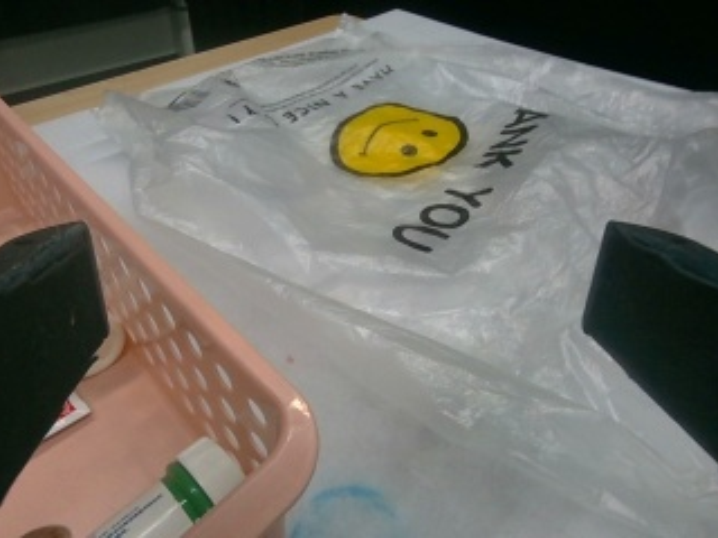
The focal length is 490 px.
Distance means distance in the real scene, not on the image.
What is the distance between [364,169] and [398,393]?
174mm

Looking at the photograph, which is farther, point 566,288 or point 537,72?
point 537,72

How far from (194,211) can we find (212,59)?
0.978ft

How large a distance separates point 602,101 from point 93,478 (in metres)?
0.46

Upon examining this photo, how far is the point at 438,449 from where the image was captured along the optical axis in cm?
19.2

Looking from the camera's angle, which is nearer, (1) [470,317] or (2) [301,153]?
(1) [470,317]

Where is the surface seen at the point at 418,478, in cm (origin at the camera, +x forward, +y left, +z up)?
(18.3, -2.2, -7.8)

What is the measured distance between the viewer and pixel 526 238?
0.29m

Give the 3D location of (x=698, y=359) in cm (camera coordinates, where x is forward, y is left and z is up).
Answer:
(7.0, -4.6, -1.2)

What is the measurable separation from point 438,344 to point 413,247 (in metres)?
0.07

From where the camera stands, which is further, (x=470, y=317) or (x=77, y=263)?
(x=470, y=317)

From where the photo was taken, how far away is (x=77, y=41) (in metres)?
1.45

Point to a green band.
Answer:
(185, 492)

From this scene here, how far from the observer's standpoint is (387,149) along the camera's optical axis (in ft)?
1.15

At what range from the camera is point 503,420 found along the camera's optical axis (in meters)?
0.20

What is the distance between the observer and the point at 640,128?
0.41 m

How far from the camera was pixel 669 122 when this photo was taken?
41.1 cm

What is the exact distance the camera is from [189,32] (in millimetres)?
1617
